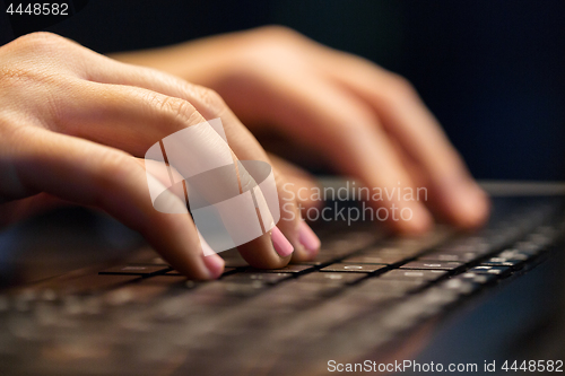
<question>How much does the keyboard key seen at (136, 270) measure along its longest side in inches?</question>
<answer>0.6 inches.</answer>
